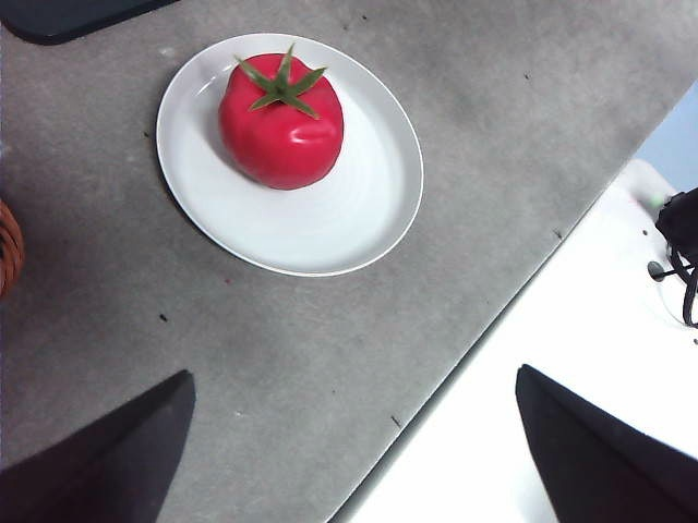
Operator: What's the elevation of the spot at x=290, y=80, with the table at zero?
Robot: around 2.6 inches
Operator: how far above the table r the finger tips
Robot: around 7.6 inches
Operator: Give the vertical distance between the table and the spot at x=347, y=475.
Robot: around 0.0 inches
